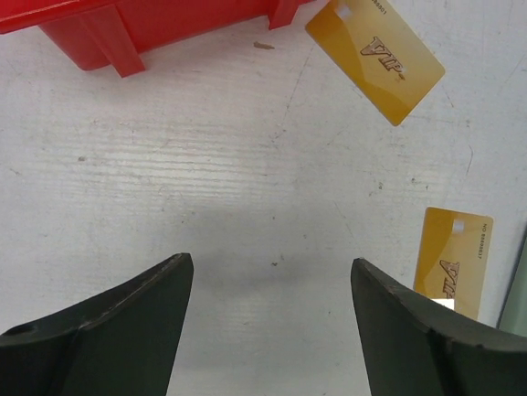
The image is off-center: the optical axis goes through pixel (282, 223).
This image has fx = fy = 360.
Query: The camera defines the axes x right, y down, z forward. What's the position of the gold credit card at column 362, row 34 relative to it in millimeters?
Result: [51, -120, 225]
